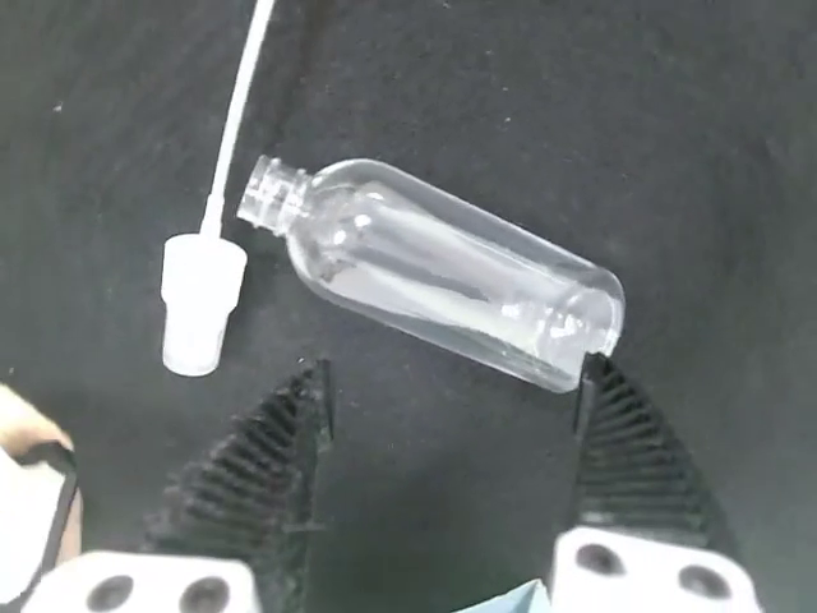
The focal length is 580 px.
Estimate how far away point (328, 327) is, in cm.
19.9
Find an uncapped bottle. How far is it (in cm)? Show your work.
Location: (441, 271)
Edges: (246, 185), (616, 343)
Size in pixels = √((616 - 246)² + (343 - 185)²) = 402 px
Physical size ≈ 14.0 cm
Depth = focal length × physical size / size in pixels = 580 × 14.0 / 402 = 20.2 cm
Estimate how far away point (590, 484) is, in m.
0.092
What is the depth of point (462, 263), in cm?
19.4
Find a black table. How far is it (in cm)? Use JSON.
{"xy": [689, 128], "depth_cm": 18.7}
